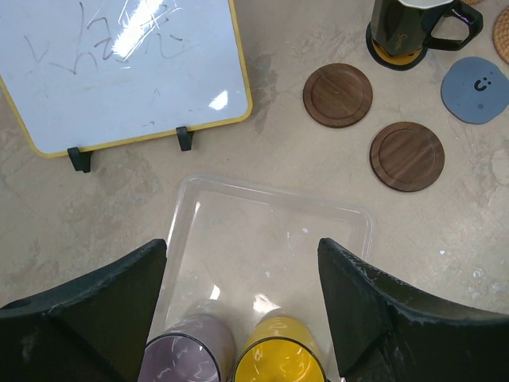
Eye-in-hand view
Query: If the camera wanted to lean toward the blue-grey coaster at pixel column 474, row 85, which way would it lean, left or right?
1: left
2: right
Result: 2
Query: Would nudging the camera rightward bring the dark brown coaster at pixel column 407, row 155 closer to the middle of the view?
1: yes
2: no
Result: 1
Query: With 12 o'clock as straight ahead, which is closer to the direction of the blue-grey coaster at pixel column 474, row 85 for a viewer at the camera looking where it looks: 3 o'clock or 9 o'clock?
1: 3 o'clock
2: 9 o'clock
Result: 1
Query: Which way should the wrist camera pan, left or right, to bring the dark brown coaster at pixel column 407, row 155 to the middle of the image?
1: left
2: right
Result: 2
